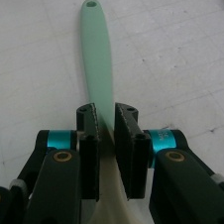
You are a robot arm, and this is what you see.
How far is the point at (112, 143) from where the picture was taken (cm)?

~9.5 centimeters

Is it the point at (172, 18) or the point at (86, 94) that's farther from the camera?

the point at (172, 18)

I'm trying to figure out if the point at (16, 83) or the point at (84, 14) is closer to the camera. Which?

the point at (16, 83)

the depth at the mint-handled spatula located at (97, 60) (cm)?

~13.4 centimeters

